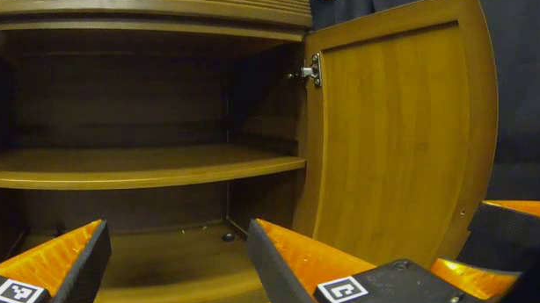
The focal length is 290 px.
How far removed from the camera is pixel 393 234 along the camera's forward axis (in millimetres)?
320

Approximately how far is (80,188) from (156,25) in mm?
249

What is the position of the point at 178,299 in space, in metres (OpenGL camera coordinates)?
(-0.135, -0.320, -0.438)

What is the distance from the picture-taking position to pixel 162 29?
28.9 cm

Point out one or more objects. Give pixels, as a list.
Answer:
- shoe cabinet (125, 163)

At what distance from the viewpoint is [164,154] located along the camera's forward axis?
51.3cm

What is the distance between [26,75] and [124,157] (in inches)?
13.78

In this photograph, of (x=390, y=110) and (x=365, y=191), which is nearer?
(x=390, y=110)

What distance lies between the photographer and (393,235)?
12.61 inches

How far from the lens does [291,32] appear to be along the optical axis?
0.39 metres

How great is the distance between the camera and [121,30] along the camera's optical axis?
0.27 m

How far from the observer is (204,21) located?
1.028ft

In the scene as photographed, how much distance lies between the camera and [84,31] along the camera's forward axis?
0.25 metres

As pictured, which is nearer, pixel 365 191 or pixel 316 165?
pixel 365 191

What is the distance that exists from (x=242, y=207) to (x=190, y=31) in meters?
0.53

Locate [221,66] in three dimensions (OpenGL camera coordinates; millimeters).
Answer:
(-120, 247, -682)

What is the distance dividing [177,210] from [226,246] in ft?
0.60
